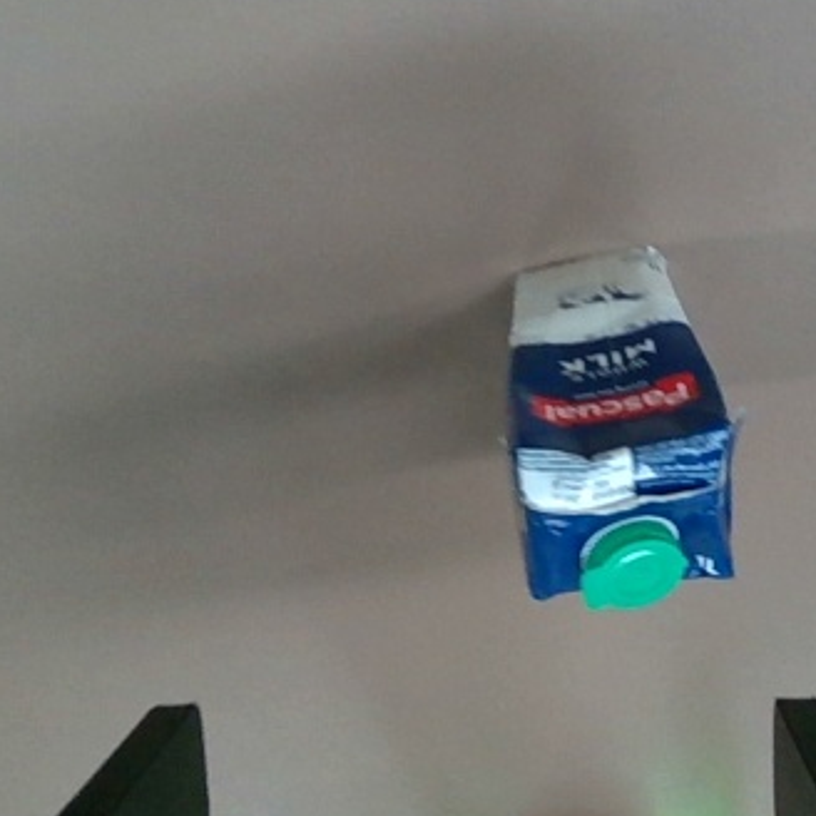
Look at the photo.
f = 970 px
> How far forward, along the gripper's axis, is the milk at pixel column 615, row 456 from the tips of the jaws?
154 mm
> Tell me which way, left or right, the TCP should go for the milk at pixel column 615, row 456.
right
